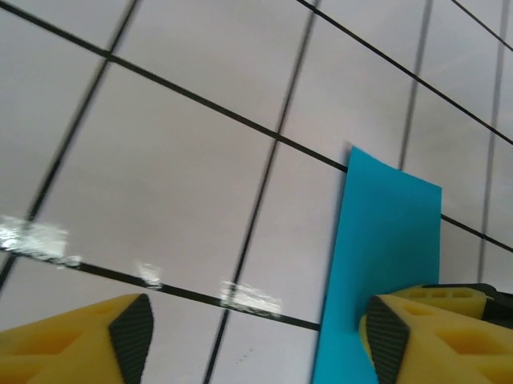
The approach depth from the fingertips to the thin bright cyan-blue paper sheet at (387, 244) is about 109 mm.
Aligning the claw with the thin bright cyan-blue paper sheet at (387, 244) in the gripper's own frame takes 88 mm right and 54 mm down.
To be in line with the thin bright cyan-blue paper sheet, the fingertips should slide 88 mm right.
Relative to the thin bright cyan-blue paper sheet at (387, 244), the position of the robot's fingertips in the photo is lower.
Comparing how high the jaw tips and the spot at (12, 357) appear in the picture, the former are higher.
